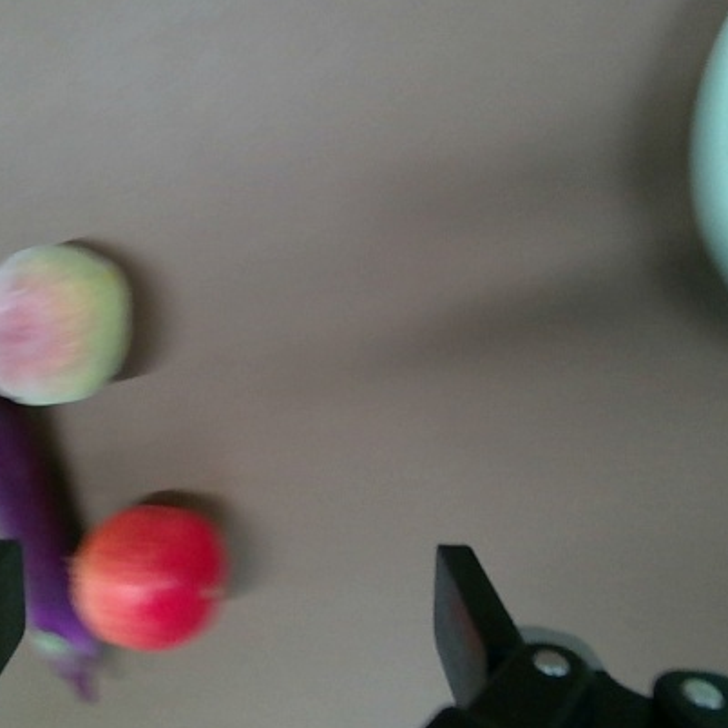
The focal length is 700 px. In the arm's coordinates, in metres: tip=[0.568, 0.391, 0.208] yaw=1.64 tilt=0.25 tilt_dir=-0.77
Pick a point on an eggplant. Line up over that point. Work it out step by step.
Eggplant: pixel (6, 466)
Where the gripper would land: (331, 310)
Gap right in the picture: about -0.174 m
Gap up in the picture: about -0.087 m
Picture right, in the arm's axes = (cos(yaw), sin(yaw)) = (cos(1.64), sin(1.64)) = (-0.069, 0.998)
Picture up, in the arm's axes = (-sin(yaw), cos(yaw)) = (-0.998, -0.069)
Move = gap right * picture right + gap up * picture up = -0.174 * (-0.069, 0.998) + (-0.087) * (-0.998, -0.069) = (0.099, -0.168) m
New position = tip + move = (0.568, 0.391) + (0.099, -0.168) = (0.667, 0.223) m
Length of the move = sqrt(0.099^2 + (-0.168)^2) = 0.195 m
Lined up before the move (within 0.02 m)? 0.195 >= 0.02, so no
